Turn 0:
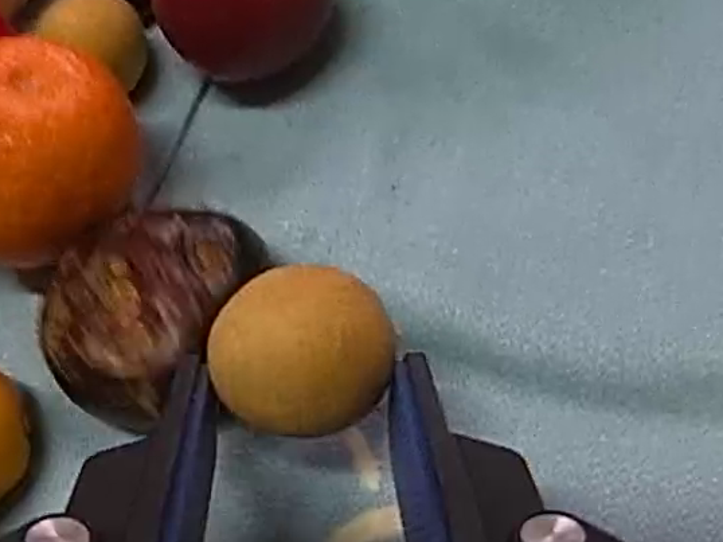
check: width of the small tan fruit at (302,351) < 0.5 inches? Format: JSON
{"value": false}
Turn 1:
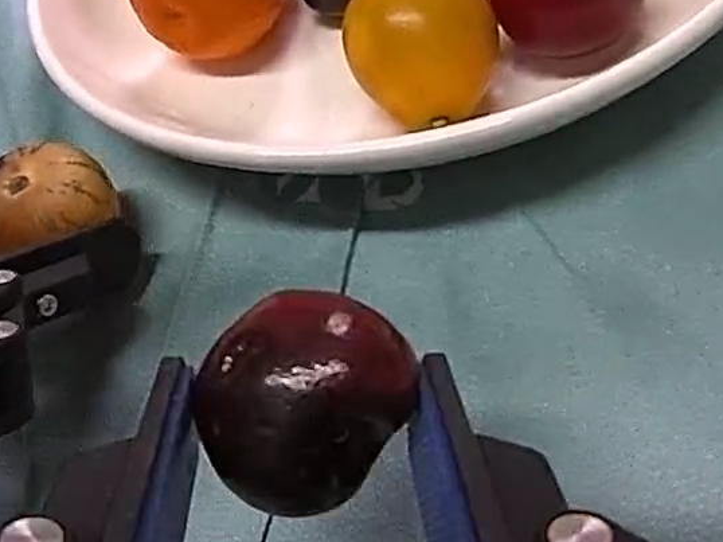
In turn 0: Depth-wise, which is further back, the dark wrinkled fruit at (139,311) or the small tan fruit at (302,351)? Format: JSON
{"value": "dark wrinkled fruit"}
